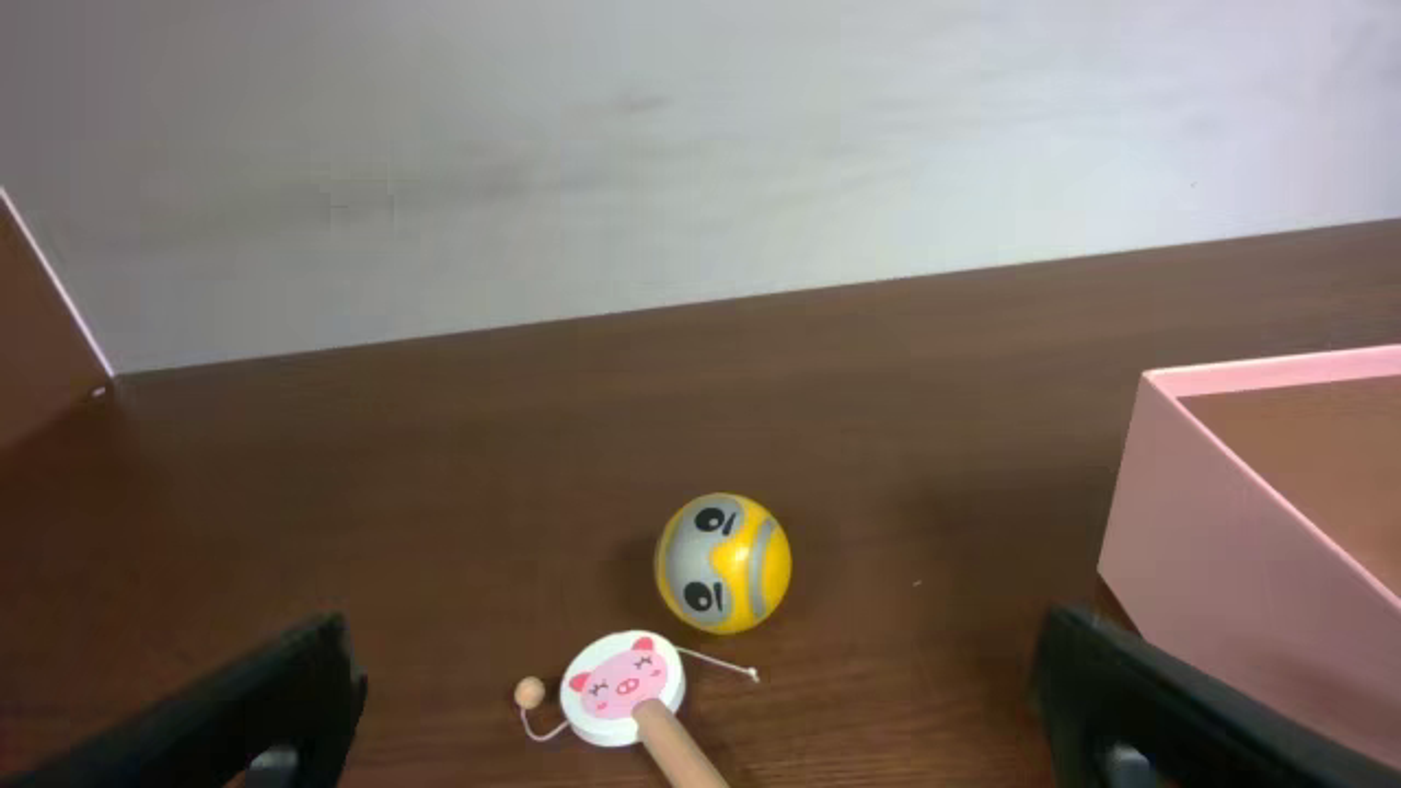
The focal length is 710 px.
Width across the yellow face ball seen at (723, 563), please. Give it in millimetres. Something like 56 millimetres.
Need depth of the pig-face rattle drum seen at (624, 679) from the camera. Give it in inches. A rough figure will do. Roughly 11 inches.
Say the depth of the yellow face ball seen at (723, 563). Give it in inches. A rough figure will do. Looks like 11 inches.
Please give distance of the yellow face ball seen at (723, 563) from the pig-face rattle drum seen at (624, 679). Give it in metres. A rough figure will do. About 0.06 metres apart.
